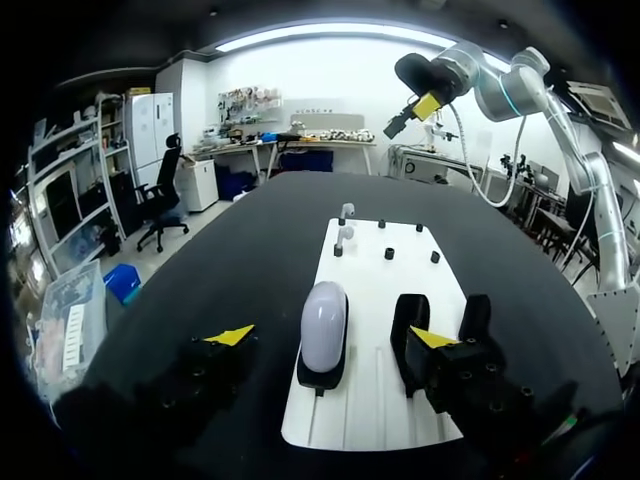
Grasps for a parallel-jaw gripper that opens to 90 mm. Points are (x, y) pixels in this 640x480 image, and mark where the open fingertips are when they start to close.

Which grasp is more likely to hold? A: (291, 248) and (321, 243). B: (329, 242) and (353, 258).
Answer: B

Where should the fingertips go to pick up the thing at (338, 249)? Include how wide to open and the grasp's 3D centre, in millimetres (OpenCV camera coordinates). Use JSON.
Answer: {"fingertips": [[328, 250], [358, 246]], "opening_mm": 37, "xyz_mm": [10, -4, 245]}

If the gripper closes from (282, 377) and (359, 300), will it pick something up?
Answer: Yes

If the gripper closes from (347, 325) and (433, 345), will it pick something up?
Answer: No

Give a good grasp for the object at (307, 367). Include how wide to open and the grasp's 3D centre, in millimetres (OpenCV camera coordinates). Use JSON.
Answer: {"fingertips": [[286, 336], [361, 345]], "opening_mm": 46, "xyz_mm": [-7, 55, 120]}

